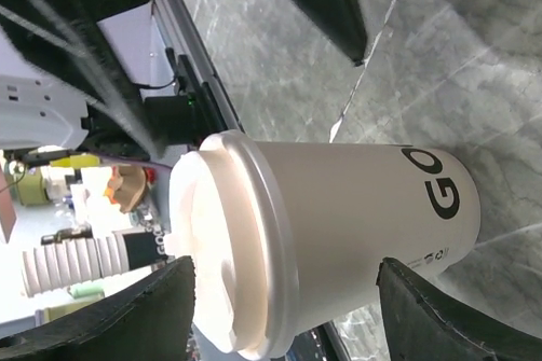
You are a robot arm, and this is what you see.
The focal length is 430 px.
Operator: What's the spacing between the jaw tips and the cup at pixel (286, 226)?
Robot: about 24 mm
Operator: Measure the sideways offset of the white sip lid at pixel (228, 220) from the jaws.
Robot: 17 mm to the left
